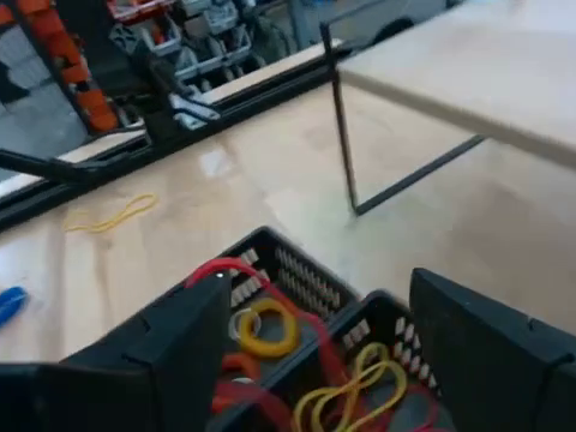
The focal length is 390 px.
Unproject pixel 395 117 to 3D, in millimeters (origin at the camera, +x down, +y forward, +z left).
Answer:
(-127, 503, -138)

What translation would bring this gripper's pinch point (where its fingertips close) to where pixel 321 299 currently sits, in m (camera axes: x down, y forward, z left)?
(0.042, 0.176, -0.015)

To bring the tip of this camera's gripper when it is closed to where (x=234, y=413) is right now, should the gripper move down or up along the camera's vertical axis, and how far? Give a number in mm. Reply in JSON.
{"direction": "down", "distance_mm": 88}

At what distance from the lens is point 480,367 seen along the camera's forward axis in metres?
0.074

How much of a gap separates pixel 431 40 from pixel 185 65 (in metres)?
1.979

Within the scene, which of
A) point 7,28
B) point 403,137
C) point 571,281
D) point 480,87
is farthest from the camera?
point 7,28

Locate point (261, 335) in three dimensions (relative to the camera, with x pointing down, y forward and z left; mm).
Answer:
(94, 303, 21)

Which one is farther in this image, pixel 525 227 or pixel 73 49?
pixel 73 49

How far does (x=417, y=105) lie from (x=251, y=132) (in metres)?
0.364

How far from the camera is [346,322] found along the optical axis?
23.3 centimetres

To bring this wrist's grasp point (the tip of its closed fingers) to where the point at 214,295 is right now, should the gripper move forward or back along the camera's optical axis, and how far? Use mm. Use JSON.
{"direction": "back", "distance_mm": 23}

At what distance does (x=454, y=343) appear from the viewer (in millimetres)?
83

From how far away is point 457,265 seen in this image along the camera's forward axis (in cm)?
31.0

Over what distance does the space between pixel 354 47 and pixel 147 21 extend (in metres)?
1.801

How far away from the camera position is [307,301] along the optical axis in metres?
0.305

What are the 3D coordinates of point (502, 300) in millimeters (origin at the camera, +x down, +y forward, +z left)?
(61, 279, -153)

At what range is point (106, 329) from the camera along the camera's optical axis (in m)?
0.353

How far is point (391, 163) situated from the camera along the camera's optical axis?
0.431m

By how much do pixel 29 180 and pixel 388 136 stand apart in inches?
21.90

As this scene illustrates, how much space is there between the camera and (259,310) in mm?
315

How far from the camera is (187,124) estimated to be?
589mm

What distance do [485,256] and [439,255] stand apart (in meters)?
0.034

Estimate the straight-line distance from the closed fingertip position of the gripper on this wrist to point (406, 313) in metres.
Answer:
0.141

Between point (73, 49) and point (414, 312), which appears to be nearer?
point (414, 312)

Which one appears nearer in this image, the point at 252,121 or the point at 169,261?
the point at 169,261

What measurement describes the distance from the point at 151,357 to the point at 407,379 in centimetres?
22.7

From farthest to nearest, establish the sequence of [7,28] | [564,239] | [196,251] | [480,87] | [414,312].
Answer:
[7,28] > [196,251] > [564,239] > [480,87] > [414,312]
